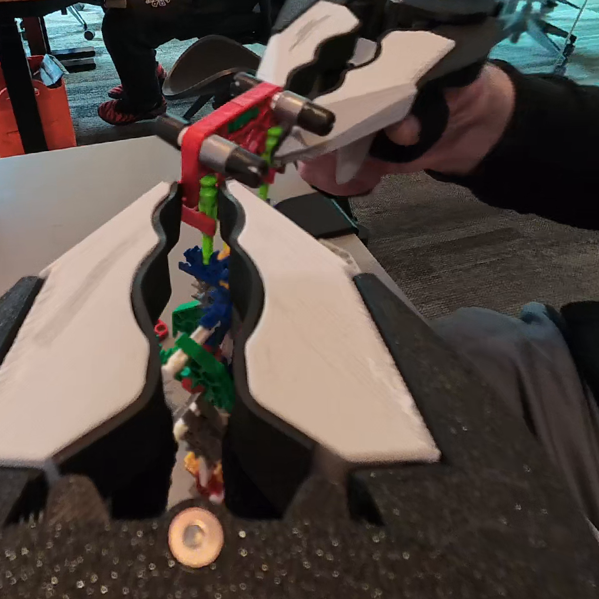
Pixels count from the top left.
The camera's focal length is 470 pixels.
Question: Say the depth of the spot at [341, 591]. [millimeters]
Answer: ~54mm

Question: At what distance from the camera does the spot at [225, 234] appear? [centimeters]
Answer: ~12.4cm

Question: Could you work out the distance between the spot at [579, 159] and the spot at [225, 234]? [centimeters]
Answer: ~30.3cm

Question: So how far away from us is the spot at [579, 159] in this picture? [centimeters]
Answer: ~34.1cm

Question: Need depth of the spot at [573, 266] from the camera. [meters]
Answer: ~1.605m

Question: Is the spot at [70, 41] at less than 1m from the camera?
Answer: No

